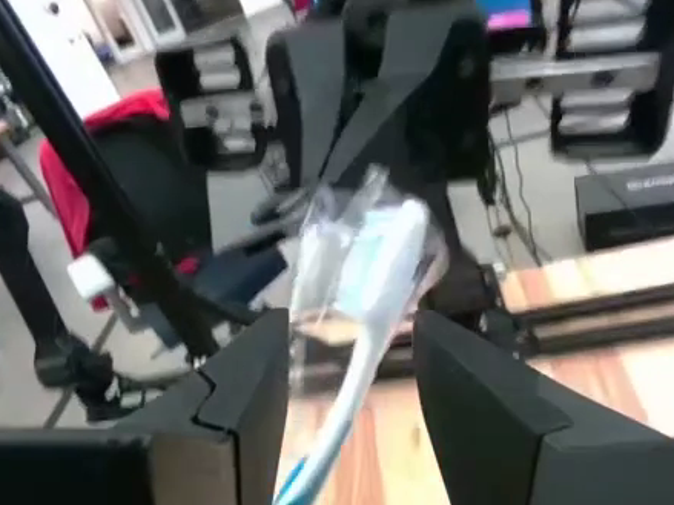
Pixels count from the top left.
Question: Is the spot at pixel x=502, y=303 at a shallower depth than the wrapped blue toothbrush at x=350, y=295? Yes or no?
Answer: No

